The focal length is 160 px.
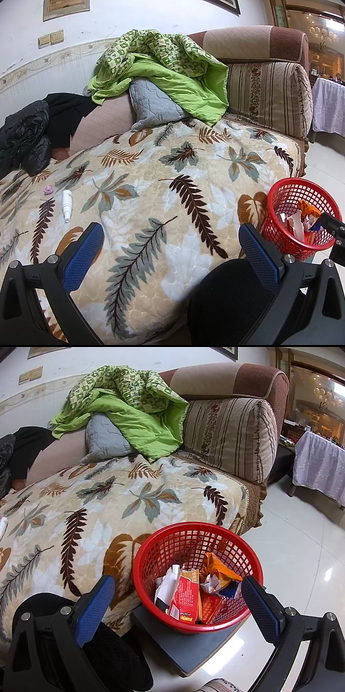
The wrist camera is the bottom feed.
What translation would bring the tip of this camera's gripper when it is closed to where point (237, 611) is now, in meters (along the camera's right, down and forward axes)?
(0.096, 0.098, 0.085)

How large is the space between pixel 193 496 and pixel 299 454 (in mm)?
1519

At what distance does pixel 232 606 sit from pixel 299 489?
210.0cm

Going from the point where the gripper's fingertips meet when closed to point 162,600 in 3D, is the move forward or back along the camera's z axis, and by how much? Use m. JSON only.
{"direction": "forward", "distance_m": 0.090}

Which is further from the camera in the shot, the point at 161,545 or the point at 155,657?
the point at 155,657

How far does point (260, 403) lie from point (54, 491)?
77.9 cm

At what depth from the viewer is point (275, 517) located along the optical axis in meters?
1.12

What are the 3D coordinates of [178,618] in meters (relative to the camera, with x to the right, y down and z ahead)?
(0.009, 0.147, 0.213)

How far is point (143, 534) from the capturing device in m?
0.32

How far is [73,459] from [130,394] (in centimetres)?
46.6

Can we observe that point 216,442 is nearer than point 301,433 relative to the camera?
Yes

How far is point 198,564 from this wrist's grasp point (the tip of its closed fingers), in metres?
0.26

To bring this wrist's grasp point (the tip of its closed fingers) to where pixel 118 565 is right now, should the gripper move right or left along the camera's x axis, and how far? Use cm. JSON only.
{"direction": "left", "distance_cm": 10.1}

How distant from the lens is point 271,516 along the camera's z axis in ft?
3.66

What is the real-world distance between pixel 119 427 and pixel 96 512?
0.56 metres

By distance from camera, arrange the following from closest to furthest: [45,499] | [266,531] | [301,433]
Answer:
[45,499], [266,531], [301,433]

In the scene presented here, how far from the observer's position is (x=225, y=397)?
1.754ft

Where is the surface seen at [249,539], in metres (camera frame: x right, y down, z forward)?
(0.480, 0.116, 0.927)

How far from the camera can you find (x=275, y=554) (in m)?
0.82

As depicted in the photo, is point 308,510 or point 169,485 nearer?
point 169,485

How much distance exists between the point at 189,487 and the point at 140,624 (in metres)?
0.38

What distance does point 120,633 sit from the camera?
1.148 ft

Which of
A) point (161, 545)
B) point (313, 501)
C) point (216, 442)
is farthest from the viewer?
point (313, 501)

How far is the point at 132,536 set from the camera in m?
0.31

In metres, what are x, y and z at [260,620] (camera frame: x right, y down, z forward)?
(0.050, 0.056, 0.069)

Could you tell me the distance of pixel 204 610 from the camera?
0.27 metres

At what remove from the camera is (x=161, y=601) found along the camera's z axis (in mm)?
214
